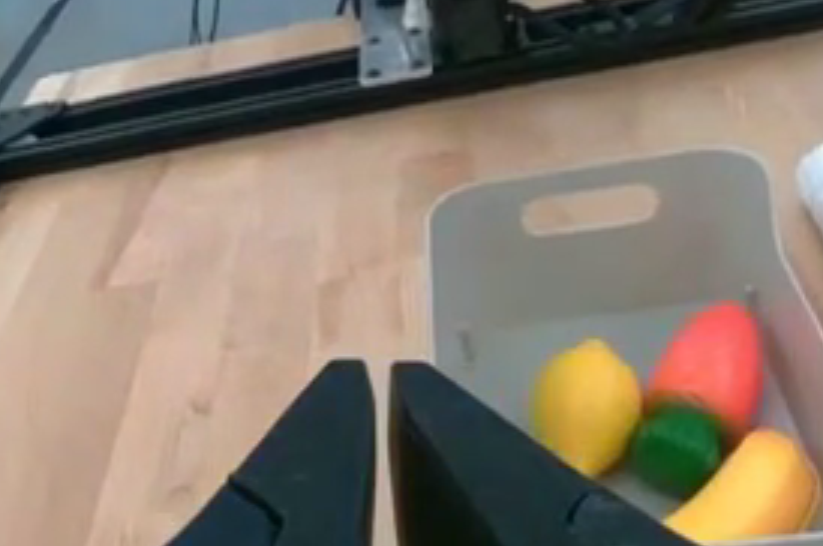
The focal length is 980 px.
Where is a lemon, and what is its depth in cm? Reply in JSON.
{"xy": [584, 406], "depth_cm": 37.1}
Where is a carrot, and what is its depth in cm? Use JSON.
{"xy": [710, 367], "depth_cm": 37.5}
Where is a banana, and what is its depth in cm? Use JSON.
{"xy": [740, 490], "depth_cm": 32.7}
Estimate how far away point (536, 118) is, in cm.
61.4
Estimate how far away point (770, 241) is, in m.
0.385
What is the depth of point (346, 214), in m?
0.579
